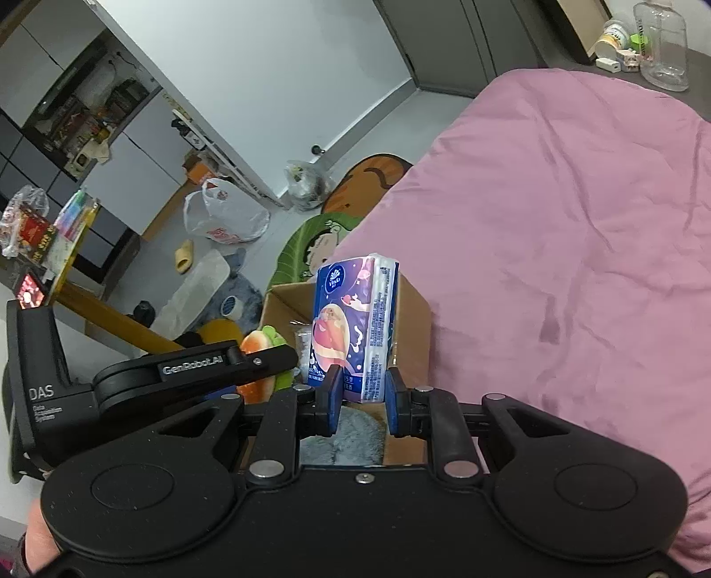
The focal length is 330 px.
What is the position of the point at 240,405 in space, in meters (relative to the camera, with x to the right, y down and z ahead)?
(-0.035, 0.031, 0.086)

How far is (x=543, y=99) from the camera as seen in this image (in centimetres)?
39.3

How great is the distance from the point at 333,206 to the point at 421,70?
0.813 m

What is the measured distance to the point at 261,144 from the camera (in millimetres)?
1135

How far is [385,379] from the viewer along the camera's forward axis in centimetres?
12.6

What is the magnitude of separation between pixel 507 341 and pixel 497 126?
32.1cm

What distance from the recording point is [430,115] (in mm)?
1257

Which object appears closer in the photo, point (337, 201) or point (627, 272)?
point (627, 272)

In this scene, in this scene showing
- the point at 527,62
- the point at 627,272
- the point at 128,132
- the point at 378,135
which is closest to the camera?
the point at 627,272

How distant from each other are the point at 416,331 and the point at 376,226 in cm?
19.4

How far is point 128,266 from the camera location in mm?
2071

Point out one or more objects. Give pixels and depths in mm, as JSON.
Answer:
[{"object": "tissue pack", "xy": [356, 329], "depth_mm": 139}]

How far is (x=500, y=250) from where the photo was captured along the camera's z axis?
1.113 feet

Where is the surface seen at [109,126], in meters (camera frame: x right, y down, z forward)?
(-1.792, -1.176, 1.582)

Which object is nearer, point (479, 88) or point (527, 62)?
point (527, 62)

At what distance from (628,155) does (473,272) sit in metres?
0.271

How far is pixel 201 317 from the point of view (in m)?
1.249

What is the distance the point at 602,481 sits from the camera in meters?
0.044
